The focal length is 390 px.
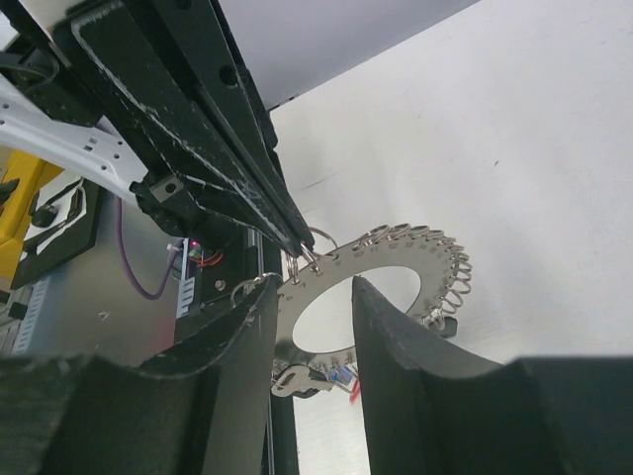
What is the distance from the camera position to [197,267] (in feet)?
1.805

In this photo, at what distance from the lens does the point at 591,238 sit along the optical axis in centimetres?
33.4

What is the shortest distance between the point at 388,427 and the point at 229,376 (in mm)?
35

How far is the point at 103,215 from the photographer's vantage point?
0.742m

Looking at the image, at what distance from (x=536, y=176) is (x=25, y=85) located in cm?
44.4

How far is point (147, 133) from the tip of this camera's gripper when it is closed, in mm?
109

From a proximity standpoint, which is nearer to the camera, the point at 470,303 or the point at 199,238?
the point at 470,303

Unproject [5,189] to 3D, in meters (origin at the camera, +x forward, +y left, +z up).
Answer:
(2.175, 1.778, 0.303)

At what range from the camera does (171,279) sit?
566 mm

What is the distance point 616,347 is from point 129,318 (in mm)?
576

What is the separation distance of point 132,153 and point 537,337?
440mm

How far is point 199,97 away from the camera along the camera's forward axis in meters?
0.165

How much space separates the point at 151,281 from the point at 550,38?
2.062 feet

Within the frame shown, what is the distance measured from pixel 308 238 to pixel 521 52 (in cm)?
45.9

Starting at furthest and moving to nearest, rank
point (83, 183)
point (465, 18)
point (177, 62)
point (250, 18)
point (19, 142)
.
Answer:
point (83, 183), point (250, 18), point (465, 18), point (19, 142), point (177, 62)

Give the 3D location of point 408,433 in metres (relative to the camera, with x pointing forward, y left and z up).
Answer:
(0.062, -0.015, -0.031)

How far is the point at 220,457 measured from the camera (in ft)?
0.231

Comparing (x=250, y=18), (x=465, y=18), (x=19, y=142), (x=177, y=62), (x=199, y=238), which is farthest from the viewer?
(x=250, y=18)

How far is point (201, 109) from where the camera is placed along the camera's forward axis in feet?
0.541

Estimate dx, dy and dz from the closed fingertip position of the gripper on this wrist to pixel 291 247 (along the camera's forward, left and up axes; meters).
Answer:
(0.023, 0.010, 0.015)

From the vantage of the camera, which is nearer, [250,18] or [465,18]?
[465,18]

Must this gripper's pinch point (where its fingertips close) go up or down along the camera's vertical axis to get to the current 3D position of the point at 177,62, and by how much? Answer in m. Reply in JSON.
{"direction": "up", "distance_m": 0.093}

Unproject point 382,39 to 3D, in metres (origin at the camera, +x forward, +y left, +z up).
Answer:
(0.667, -0.112, 0.354)

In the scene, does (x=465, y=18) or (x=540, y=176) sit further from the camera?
(x=465, y=18)

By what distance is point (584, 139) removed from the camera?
1.252ft

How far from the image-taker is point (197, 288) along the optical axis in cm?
52.3

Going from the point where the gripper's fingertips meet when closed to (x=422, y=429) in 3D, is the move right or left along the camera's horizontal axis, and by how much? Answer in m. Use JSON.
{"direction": "right", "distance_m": 0.017}
